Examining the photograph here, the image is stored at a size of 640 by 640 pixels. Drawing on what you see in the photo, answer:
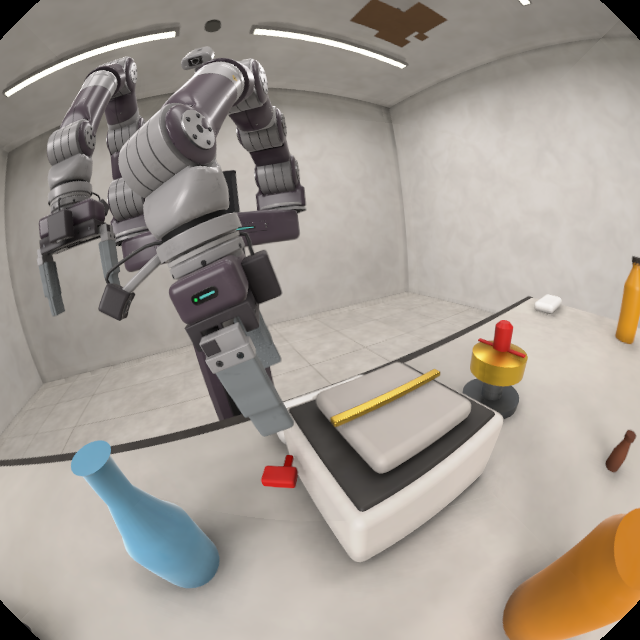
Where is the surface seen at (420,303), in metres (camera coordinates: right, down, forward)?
(1.569, -0.258, 3.788)

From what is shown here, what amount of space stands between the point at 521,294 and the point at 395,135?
11.024 feet

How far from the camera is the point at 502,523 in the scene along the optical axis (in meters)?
0.151

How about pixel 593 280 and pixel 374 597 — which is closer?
pixel 374 597

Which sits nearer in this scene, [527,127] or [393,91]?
[527,127]

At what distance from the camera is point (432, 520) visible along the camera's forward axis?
0.604 ft

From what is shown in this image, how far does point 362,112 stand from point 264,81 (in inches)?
173.61

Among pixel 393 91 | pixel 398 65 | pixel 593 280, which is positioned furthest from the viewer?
pixel 393 91

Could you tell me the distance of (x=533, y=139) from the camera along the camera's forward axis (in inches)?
66.11

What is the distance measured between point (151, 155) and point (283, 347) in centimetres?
271.3

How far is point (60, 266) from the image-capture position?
203.5 centimetres

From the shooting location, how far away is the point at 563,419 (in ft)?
0.797

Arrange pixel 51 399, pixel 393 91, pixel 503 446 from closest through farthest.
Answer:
pixel 503 446 < pixel 51 399 < pixel 393 91

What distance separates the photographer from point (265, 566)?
0.511 ft

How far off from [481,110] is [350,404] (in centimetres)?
397.9

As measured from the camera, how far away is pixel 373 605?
0.111m

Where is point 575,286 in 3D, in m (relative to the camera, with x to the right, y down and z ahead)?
(2.843, -0.373, 1.819)

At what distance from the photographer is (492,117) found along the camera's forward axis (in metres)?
1.999

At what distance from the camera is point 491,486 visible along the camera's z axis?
0.653 feet

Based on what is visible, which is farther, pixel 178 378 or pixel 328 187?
pixel 328 187

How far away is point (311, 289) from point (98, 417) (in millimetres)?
3134

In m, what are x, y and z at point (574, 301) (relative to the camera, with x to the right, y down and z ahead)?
(2.866, -0.208, 1.863)

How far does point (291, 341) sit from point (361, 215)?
2287 mm
